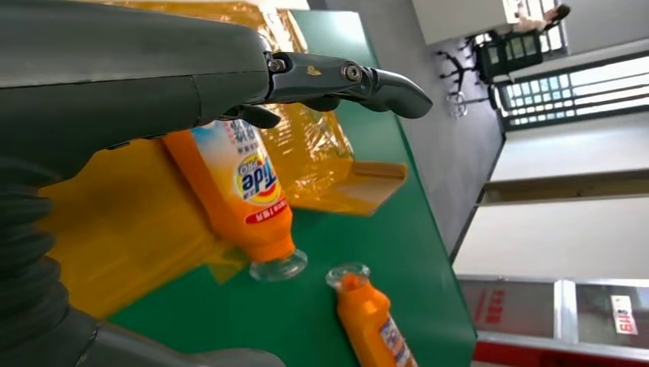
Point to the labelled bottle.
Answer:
[244, 194]

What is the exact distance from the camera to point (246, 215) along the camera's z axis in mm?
348

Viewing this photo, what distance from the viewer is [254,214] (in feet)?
1.162
